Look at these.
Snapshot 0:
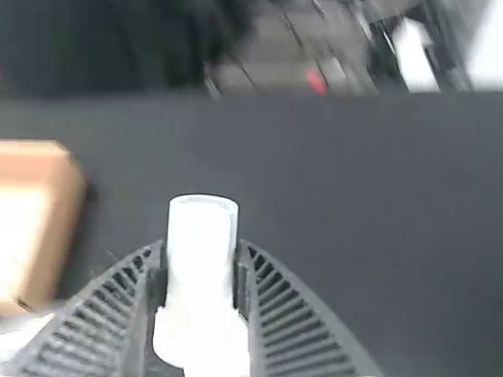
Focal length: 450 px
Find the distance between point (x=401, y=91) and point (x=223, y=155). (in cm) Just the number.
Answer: 19.7
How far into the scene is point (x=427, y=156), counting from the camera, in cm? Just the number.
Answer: 44.0
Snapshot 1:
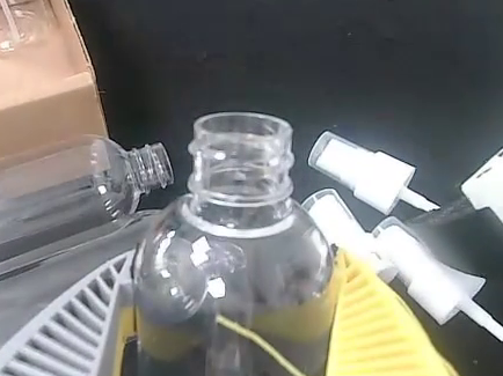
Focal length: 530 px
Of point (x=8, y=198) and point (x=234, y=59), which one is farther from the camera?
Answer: point (x=234, y=59)
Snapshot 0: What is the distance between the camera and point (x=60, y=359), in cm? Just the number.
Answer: 8.6
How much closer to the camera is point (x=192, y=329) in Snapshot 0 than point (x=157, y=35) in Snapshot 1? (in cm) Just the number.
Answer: 18.4
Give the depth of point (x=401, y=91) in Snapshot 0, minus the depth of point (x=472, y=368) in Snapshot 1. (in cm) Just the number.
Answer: 28.7
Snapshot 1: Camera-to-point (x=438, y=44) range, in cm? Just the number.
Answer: 31.3
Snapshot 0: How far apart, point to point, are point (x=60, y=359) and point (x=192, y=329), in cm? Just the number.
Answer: 5.2
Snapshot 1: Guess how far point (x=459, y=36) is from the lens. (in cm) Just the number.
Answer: 31.8
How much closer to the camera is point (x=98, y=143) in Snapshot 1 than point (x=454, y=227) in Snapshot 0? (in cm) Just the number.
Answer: 19.8
